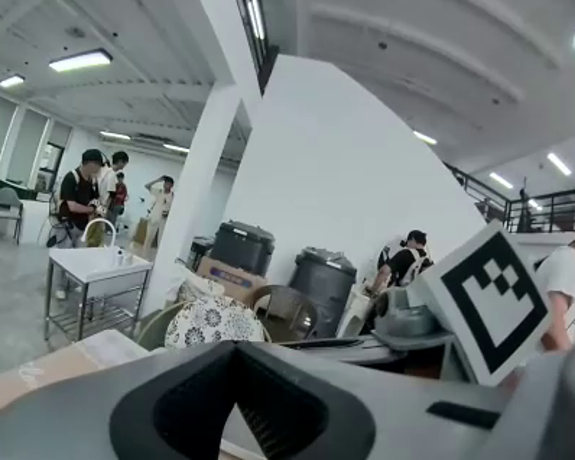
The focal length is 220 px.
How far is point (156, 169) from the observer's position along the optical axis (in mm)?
4704

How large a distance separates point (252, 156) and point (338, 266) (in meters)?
1.75

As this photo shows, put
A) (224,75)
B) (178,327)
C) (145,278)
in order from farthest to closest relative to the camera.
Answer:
1. (224,75)
2. (145,278)
3. (178,327)

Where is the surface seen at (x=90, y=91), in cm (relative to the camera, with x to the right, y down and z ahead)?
(-304.4, -238.3, 228.7)

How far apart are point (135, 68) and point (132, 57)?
0.673ft

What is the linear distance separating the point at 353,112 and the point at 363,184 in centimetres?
98.7

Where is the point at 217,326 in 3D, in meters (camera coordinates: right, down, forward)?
(-0.274, 0.399, 0.815)

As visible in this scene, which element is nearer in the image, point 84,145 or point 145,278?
point 145,278

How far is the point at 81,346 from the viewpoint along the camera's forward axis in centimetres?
34.7

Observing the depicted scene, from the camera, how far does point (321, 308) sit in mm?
1929

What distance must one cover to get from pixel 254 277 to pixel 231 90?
176.4 centimetres

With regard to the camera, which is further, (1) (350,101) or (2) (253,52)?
(1) (350,101)

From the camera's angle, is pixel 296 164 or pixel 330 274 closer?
pixel 330 274

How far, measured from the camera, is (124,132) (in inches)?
154.64

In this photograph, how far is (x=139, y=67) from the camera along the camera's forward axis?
1918 mm

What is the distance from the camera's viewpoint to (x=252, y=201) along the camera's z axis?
272.7 centimetres

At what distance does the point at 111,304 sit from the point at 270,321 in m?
1.59

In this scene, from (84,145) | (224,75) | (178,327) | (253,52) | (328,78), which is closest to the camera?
(178,327)

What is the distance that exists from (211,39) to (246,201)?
181.0 centimetres

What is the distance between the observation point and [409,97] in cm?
543.3

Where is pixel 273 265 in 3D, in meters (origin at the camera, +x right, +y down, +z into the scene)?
(-0.162, 0.440, 2.707)

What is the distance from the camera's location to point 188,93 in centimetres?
228.8

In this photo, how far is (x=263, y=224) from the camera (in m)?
2.72
